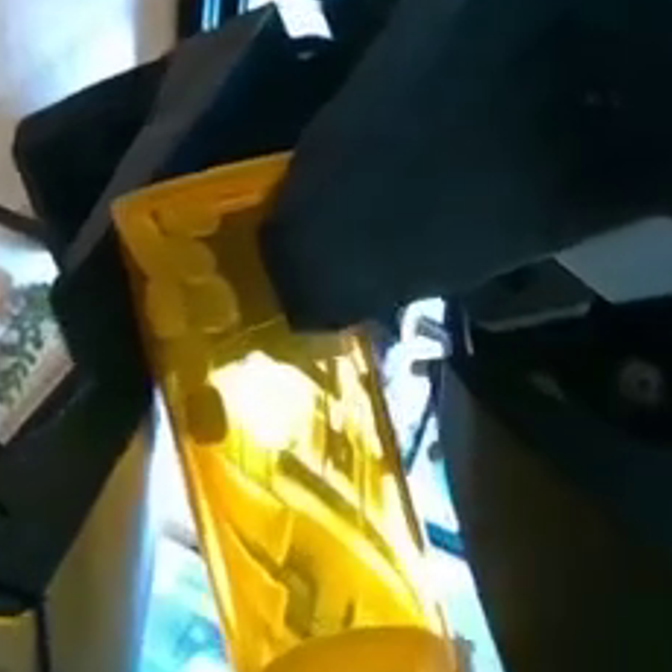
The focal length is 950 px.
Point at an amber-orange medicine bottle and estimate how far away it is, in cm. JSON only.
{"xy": [340, 650], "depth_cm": 8.9}
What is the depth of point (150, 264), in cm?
9.7
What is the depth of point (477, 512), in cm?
9.4
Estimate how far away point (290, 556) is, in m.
0.091
